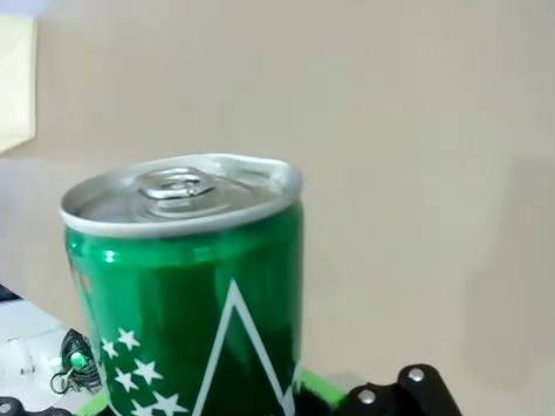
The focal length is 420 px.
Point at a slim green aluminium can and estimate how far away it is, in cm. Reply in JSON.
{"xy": [185, 246], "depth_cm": 7.5}
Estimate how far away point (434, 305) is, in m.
0.265
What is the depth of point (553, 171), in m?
0.197
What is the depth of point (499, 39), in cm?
20.8
